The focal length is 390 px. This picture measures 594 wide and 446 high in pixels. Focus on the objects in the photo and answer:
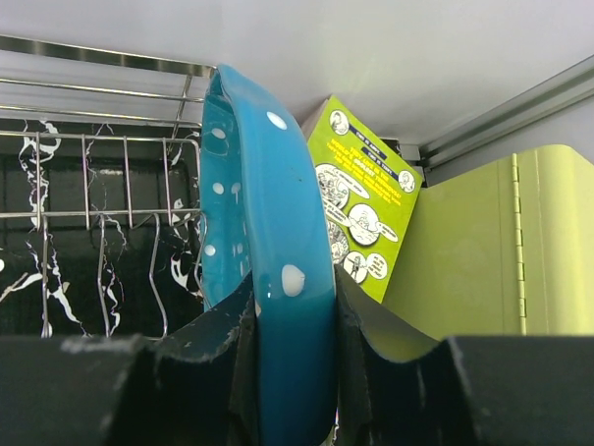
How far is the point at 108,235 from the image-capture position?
0.316 metres

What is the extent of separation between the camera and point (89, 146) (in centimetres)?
32.3

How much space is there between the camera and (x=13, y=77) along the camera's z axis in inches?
10.03

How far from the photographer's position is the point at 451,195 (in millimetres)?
346

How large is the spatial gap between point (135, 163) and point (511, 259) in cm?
31.2

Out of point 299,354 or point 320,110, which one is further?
point 320,110

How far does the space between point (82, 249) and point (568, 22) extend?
0.413 meters

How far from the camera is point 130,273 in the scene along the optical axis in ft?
1.039

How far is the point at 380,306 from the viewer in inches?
3.91

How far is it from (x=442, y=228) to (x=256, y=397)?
28.9cm

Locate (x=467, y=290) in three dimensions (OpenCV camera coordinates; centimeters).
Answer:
(13.7, 5.4, 30.5)

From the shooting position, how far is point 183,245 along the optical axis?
340mm

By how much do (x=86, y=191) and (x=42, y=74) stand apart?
9.4 cm

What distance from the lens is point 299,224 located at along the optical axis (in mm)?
108

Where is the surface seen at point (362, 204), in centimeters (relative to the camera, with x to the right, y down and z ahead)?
(5.9, -1.6, 34.6)

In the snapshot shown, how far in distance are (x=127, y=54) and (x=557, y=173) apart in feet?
0.990

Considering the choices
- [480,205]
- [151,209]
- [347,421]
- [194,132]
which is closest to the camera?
[347,421]

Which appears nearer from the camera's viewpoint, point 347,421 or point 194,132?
point 347,421

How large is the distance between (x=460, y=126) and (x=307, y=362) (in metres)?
0.444

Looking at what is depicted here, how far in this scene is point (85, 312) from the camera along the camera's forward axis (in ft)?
0.974

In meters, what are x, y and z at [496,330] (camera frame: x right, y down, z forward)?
(0.144, 0.077, 0.272)

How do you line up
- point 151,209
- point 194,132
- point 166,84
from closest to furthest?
1. point 166,84
2. point 151,209
3. point 194,132
